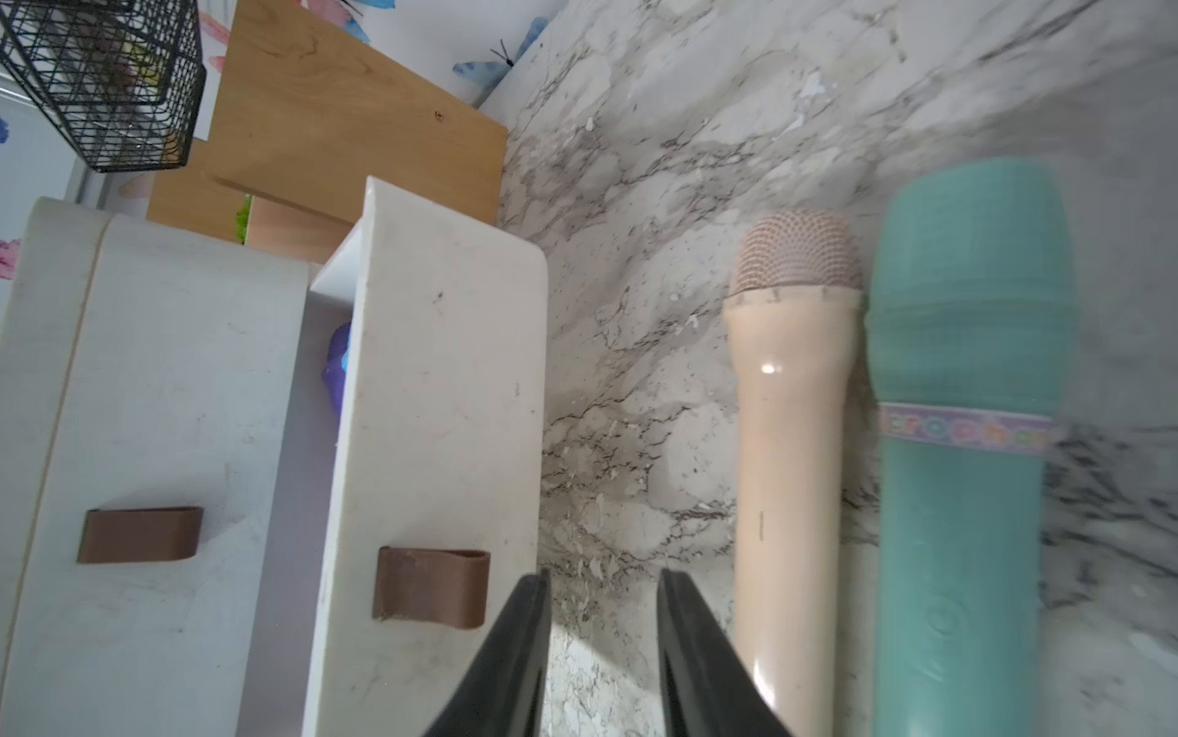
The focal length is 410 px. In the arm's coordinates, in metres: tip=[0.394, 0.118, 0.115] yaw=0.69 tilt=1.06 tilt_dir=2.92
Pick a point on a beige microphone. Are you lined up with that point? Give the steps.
Beige microphone: at (791, 447)
Spot straight below the gripper: (750, 568)
Offset right in the image ≈ 0.019 m
Offset up in the image ≈ 0.037 m
Image right, in the arm's axes = (cos(yaw), sin(yaw)) = (cos(0.69), sin(0.69)) = (0.771, 0.637)
Image up, in the arm's axes = (-sin(yaw), cos(yaw)) = (-0.637, 0.771)
Move = offset right × image right + offset up × image up = 0.019 × (0.771, 0.637) + 0.037 × (-0.637, 0.771) = (-0.009, 0.041) m
Goal = tip + move = (0.394, 0.118) + (-0.009, 0.041) = (0.385, 0.159) m
Distance to move = √((-0.009)² + 0.041²) = 0.042 m
Lined up (within 0.02 m)? 0.042 ≥ 0.02, so no
